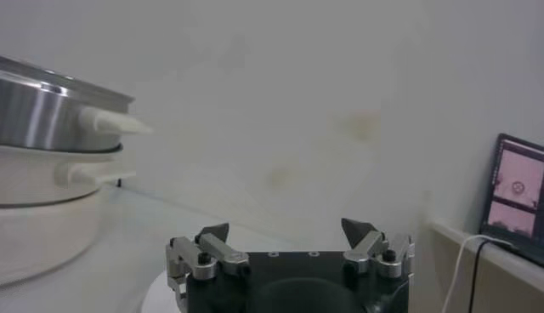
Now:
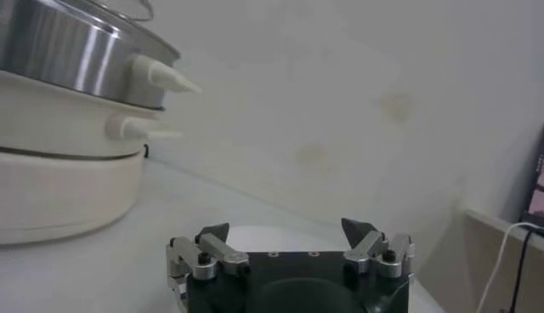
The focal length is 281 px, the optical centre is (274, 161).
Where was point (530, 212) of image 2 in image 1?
[489, 223]
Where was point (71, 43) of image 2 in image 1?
[19, 107]
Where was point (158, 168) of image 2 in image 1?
[132, 197]
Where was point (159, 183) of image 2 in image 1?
[130, 213]
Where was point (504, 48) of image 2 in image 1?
[454, 70]
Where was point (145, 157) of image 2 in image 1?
[118, 187]
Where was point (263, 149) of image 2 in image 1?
[234, 173]
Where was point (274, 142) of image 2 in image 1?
[244, 166]
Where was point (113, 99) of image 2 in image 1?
[64, 150]
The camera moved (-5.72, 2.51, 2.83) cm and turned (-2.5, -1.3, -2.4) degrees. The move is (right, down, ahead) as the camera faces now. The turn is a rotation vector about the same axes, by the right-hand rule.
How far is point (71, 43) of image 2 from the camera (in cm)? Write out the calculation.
In image 1: (19, 107)
Lens distortion: small
With the camera's turn undone = (19, 107) rotated by (2.5, 1.3, 2.4) degrees = (31, 85)
Parallax in y = 85 - 43 = 42 px
Pixels from centre = 85 - 161 = -76 px
Depth = (focal length * move down - pixels from centre * move ahead) / parallax = (281 * 2.51 - (-76) * 2.83) / 42 = (705.31 - (-215.08)) / 42 = 920.39 / 42 = 21.9 cm
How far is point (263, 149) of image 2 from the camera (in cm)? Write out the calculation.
In image 1: (234, 173)
Lens distortion: small
With the camera's turn undone = (234, 173) rotated by (2.5, 1.3, 2.4) degrees = (240, 159)
Parallax in x = 240 - 263 = -23 px
Pixels from centre = 240 - 274 = -34 px
Depth = (focal length * move right - pixels from centre * move ahead) / parallax = (281 * (-5.72) - (-34) * 2.83) / (-23) = (-1607.32 - (-96.22)) / (-23) = -1511.1 / (-23) = 65.7 cm
